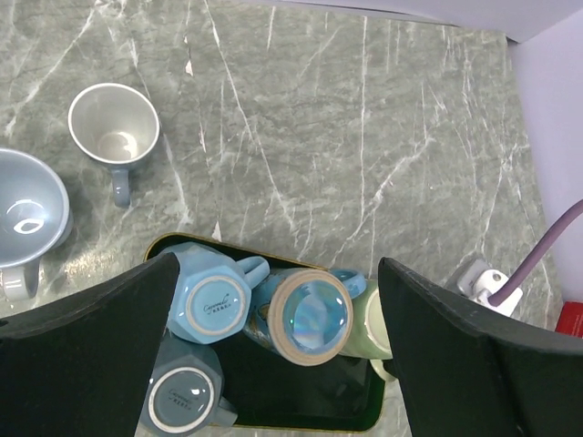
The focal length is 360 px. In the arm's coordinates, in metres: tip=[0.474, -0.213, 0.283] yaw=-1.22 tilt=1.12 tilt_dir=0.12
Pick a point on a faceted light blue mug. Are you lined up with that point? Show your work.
Faceted light blue mug: pixel (211, 302)
Spot straight below the gripper: (206, 273)
Error right in the image ≈ 0.006 m
Error up in the image ≈ -0.022 m
Image right, in the arm's axes = (cos(yaw), sin(yaw)) = (cos(-1.22), sin(-1.22)) = (0.344, -0.939)
Image up, in the arm's axes = (-sin(yaw), cos(yaw)) = (0.939, 0.344)
Move = error right × image right + error up × image up = 0.006 × (0.344, -0.939) + (-0.022) × (0.939, 0.344) = (-0.019, -0.013) m
Target = tip + move = (0.474, -0.213) + (-0.019, -0.013) = (0.455, -0.226) m
Length of the move = √((-0.019)² + (-0.013)²) = 0.023 m
Lined up (within 0.02 m)? 0.023 ≥ 0.02, so no
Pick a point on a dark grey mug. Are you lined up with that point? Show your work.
Dark grey mug: pixel (185, 401)
Spot straight below the gripper: (206, 273)
Error right in the image ≈ -0.009 m
Error up in the image ≈ -0.094 m
Image right, in the arm's axes = (cos(yaw), sin(yaw)) = (cos(-1.22), sin(-1.22)) = (0.344, -0.939)
Image up, in the arm's axes = (-sin(yaw), cos(yaw)) = (0.939, 0.344)
Move = error right × image right + error up × image up = -0.009 × (0.344, -0.939) + (-0.094) × (0.939, 0.344) = (-0.091, -0.024) m
Target = tip + move = (0.474, -0.213) + (-0.091, -0.024) = (0.383, -0.237) m
Length of the move = √((-0.091)² + (-0.024)²) = 0.094 m
Lined up (within 0.02 m)? 0.094 ≥ 0.02, so no
